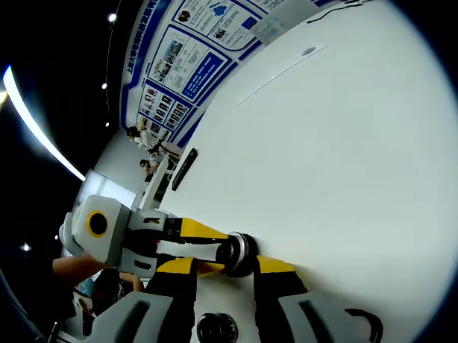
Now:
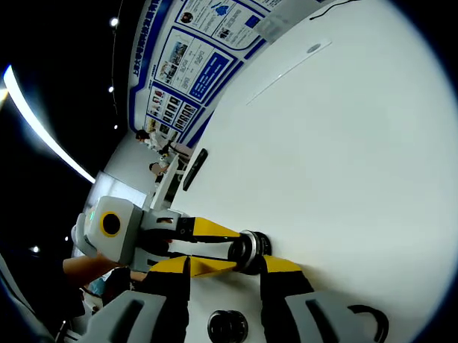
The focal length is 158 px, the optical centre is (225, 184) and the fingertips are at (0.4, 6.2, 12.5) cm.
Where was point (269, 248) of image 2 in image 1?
[256, 250]
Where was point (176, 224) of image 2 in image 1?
[163, 225]
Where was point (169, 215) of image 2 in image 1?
[157, 216]
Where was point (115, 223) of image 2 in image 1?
[103, 223]
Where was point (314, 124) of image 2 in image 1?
[306, 127]
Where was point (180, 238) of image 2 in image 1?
[168, 239]
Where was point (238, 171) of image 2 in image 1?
[227, 172]
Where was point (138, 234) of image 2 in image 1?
[125, 234]
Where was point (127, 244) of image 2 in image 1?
[115, 245]
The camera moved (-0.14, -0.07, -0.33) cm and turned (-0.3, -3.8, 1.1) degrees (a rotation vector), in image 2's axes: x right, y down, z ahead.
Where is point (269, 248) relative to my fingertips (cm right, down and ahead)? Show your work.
Match in image 1: (256, 250)
Lens distortion: small
Without the rotation = (256, 250) rotated by (0.3, 3.8, -1.1) degrees = (268, 249)
Shift in x = 268 − 269 = -1 px, too small to triangulate
Depth ≈ 12.8 cm
Right of the camera ≈ 3.9 cm
Down from the camera ≈ 5.7 cm
From the fingertips = (right, down, depth) − fingertips = (3.9, 5.7, 12.8) − (0.4, 6.2, 12.5) = (3.5, -0.5, 0.3) cm
If I closed now, would that point be between the fingertips? maybe
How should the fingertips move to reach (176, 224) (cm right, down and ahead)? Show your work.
Match in image 1: (163, 225)
Lens distortion: small
Without the rotation = (163, 225) rotated by (0.3, 3.8, -1.1) degrees = (176, 224)
Shift in x = 176 − 176 = 0 px, too small to triangulate
Depth ≈ 16.2 cm
Right of the camera ≈ -5.3 cm
Down from the camera ≈ 4.4 cm
From the fingertips = (right, down, depth) − fingertips = (-5.3, 4.4, 16.2) − (0.4, 6.2, 12.5) = (-5.7, -1.8, 3.7) cm
If I closed now, would that point be between the fingertips? no
